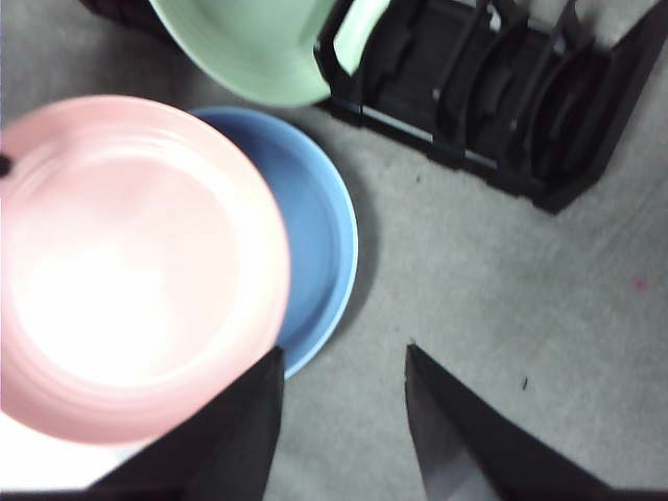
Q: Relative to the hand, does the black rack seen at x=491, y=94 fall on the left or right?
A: For the black rack seen at x=491, y=94, it's right.
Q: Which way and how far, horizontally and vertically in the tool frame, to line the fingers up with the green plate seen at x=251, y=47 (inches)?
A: You'd move 2.3 in left and 3.3 in up.
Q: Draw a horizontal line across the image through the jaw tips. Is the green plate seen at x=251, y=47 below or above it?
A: In the image, the green plate seen at x=251, y=47 is above the jaw tips.
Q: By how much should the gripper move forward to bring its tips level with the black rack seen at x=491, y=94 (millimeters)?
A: 240 mm in the pointing direction.
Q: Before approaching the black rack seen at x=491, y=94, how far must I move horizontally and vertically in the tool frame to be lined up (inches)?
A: It's 4.0 in right and 2.1 in up in the gripper's frame.
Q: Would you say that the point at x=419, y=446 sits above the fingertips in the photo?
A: No.
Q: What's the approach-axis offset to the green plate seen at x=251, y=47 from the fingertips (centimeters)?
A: Close to 22.2 cm.
